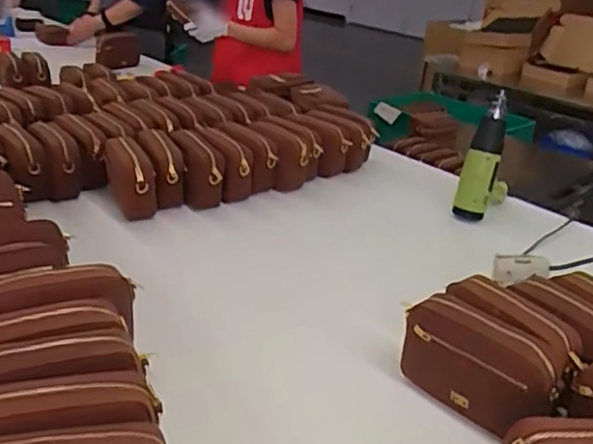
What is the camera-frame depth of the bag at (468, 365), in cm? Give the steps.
Edge pixels: (405, 329), (553, 406)
True span across the view: about 21.4 cm
Apparent span = sqrt((553 - 405)^2 + (406 - 329)^2) = 167 px
Focal length: about 630 px
Depth = focal length * true span / apparent span = 630 * 21.4 / 167 = 80.7 cm
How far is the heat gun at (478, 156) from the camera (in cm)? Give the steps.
Edge pixels: (504, 89), (472, 220)
True span across the view: about 29.5 cm
Apparent span = sqrt((504 - 472)^2 + (220 - 89)^2) = 135 px
Depth = focal length * true span / apparent span = 630 * 29.5 / 135 = 137.7 cm
